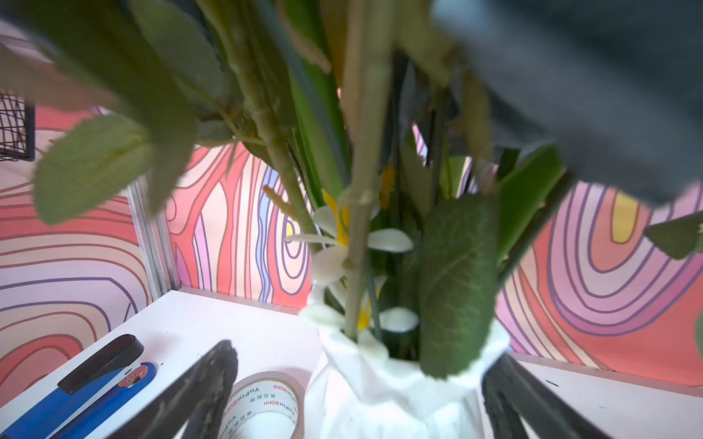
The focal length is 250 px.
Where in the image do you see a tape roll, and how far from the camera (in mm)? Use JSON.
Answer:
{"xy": [266, 406], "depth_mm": 280}

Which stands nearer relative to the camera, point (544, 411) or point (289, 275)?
point (544, 411)

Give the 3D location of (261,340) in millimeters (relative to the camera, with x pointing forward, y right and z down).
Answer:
(378, -140, 180)

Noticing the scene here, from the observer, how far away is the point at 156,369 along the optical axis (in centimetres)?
32.3

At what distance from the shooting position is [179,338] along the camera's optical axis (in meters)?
0.374

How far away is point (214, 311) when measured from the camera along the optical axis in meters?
0.430

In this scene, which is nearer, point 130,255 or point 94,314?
point 94,314

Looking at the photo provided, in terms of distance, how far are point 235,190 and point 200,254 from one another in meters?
0.157

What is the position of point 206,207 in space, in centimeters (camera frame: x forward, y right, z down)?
(45.1, -27.0, -1.4)

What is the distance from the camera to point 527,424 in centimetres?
6.5

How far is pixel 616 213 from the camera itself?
0.324 metres

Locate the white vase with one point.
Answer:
[400, 392]

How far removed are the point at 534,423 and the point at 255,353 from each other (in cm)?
37.5

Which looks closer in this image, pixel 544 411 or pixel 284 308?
pixel 544 411

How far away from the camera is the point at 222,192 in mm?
437

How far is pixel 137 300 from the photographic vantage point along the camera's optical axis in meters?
0.466

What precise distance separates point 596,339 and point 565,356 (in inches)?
1.93

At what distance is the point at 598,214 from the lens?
12.97 inches

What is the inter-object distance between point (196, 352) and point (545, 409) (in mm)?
423
